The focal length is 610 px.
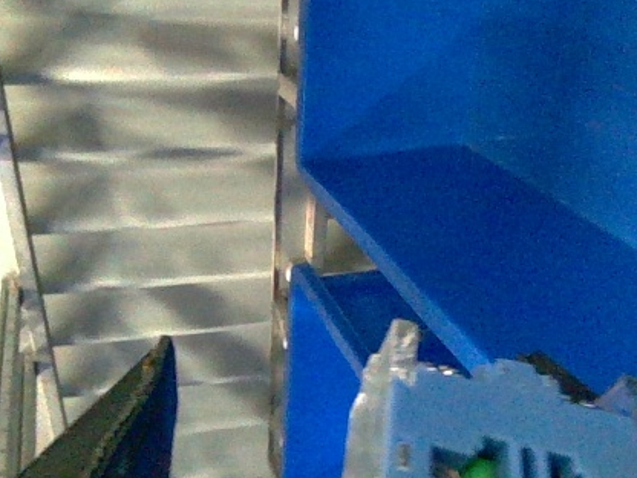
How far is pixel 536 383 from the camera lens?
0.077m

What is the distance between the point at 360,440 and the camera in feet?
0.247

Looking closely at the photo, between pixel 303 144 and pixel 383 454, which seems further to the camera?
pixel 303 144

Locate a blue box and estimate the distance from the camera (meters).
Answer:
[539, 89], 0.508 meters

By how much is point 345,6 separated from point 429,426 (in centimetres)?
47.9

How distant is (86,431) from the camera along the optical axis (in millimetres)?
75

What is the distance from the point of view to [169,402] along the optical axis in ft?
0.299

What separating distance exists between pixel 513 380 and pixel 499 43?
1.722 ft

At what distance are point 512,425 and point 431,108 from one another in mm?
518

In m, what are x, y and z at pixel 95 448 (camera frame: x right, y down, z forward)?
(-0.027, 0.025, 0.072)

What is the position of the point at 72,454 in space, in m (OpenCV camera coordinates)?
(-0.029, 0.025, 0.071)

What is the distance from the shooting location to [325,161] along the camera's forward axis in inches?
21.31

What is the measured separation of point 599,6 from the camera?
450mm

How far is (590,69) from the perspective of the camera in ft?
1.521

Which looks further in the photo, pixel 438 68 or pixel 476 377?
pixel 438 68

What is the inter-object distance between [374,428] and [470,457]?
0.45 inches

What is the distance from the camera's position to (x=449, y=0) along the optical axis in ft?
1.719

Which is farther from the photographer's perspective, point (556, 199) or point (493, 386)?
point (556, 199)
